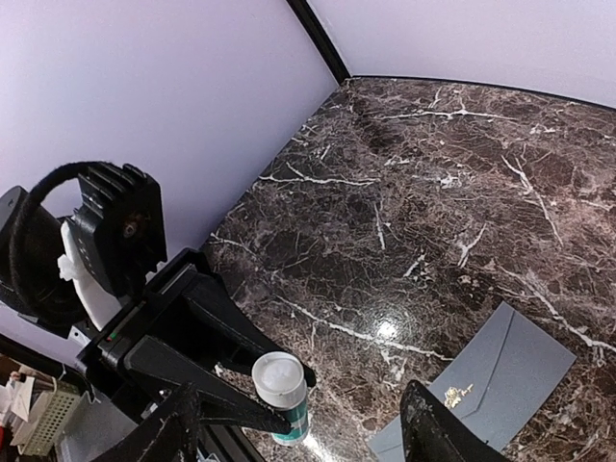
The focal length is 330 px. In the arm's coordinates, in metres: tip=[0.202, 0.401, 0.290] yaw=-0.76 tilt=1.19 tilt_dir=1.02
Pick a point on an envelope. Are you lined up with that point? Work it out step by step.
Envelope: pixel (499, 380)
Where the gripper would land if it went straight down: (429, 432)
Gap right in the image ≈ 0.082 m
Gap up in the image ≈ 0.036 m
Image right, in the arm's axes = (cos(yaw), sin(yaw)) = (cos(-0.76), sin(-0.76)) = (0.725, -0.689)
Image up, in the arm's axes = (-sin(yaw), cos(yaw)) = (0.689, 0.725)
Move = gap right * image right + gap up * image up = 0.082 * (0.725, -0.689) + 0.036 * (0.689, 0.725) = (0.084, -0.030) m
Target = tip + move = (0.202, 0.401) + (0.084, -0.030) = (0.286, 0.371) m
Distance to move = sqrt(0.084^2 + (-0.030)^2) = 0.089 m
Lined up (within 0.02 m)? 0.089 >= 0.02, so no
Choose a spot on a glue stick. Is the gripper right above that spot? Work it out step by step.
Glue stick: pixel (279, 380)
Where the gripper would land if it went straight down: (429, 432)
Gap right in the image ≈ -0.022 m
Gap up in the image ≈ 0.013 m
Image right, in the arm's axes = (cos(yaw), sin(yaw)) = (cos(-0.76), sin(-0.76)) = (0.725, -0.689)
Image up, in the arm's axes = (-sin(yaw), cos(yaw)) = (0.689, 0.725)
Move = gap right * image right + gap up * image up = -0.022 * (0.725, -0.689) + 0.013 * (0.689, 0.725) = (-0.007, 0.025) m
Target = tip + move = (0.202, 0.401) + (-0.007, 0.025) = (0.195, 0.426) m
Distance to move = sqrt((-0.007)^2 + 0.025^2) = 0.026 m
Lined up (within 0.02 m)? 0.026 >= 0.02, so no
